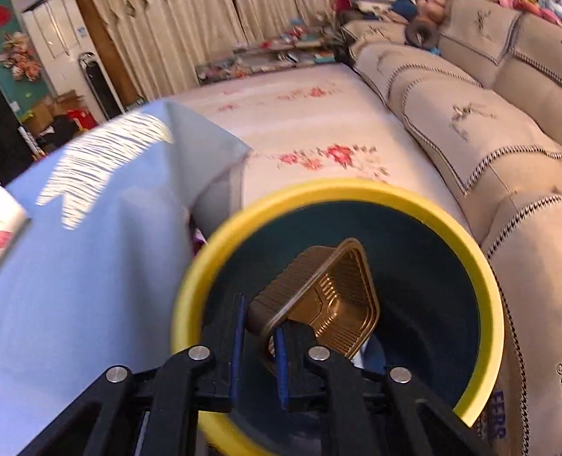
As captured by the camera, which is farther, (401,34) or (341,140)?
(401,34)

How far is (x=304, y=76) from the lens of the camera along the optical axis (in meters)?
1.723

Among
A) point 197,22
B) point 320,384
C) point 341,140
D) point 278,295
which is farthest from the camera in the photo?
point 197,22

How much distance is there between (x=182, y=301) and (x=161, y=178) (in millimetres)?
104

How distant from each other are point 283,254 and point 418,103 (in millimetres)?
992

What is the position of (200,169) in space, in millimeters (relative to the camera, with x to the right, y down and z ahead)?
(-102, -76, 324)

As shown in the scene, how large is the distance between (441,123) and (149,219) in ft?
3.106

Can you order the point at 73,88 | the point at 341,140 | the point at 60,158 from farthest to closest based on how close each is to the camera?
the point at 73,88
the point at 341,140
the point at 60,158

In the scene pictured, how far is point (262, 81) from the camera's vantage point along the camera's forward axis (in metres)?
1.791

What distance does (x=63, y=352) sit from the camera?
108 mm

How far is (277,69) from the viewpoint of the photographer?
1.918 m

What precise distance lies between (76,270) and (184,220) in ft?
0.313

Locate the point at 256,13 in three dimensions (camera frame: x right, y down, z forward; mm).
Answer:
(-176, -2055, 1892)

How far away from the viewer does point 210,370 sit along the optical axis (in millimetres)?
67

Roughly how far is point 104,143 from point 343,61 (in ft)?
7.078

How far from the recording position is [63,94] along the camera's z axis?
152.5 centimetres

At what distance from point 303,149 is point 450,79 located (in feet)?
2.604

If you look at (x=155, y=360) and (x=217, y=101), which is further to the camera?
(x=217, y=101)

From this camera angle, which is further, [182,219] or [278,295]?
[182,219]

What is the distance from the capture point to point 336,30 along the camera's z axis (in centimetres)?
181.3

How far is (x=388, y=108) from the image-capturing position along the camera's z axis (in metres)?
1.255

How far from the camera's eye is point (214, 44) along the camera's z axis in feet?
6.778

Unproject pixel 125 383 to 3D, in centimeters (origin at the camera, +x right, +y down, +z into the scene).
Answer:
(-4.2, 4.3, 5.4)
